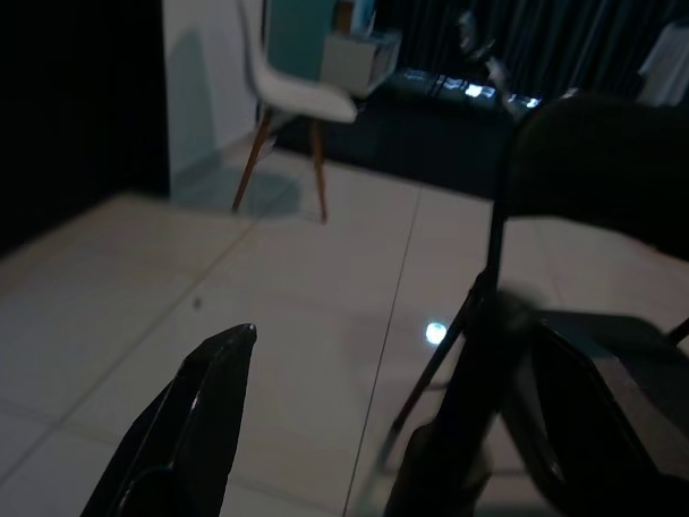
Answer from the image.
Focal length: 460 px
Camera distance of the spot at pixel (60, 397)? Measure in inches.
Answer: Approximately 33.4 in
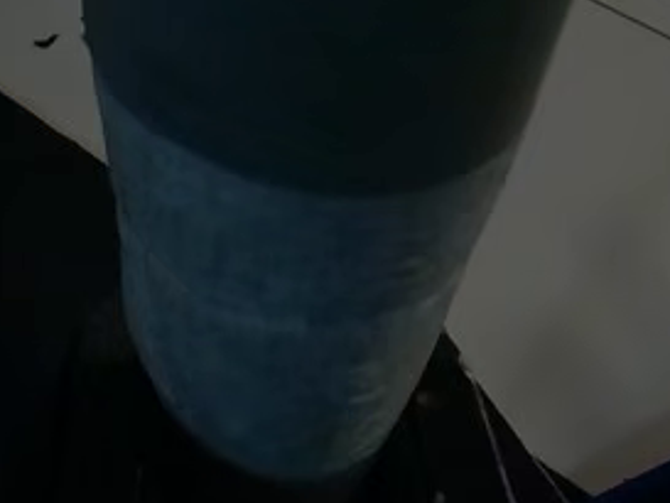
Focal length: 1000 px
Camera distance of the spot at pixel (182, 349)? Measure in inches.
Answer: Approximately 2.5 in
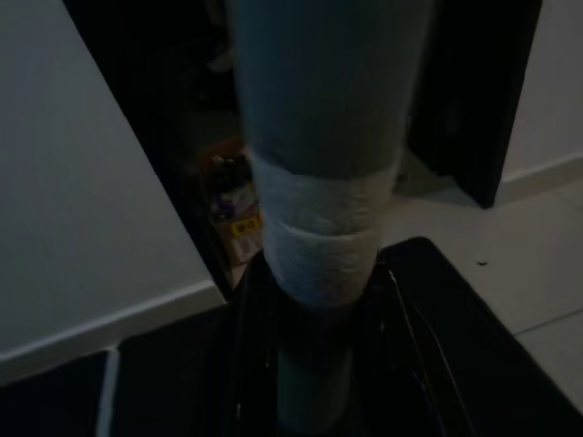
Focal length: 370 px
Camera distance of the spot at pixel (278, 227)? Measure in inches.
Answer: Approximately 2.5 in
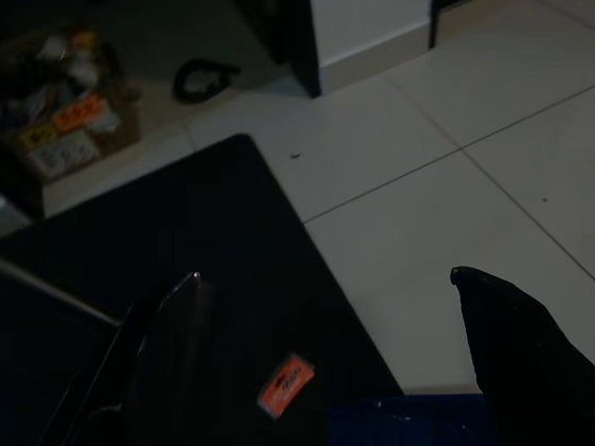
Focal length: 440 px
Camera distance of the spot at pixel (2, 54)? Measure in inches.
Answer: Approximately 33.9 in
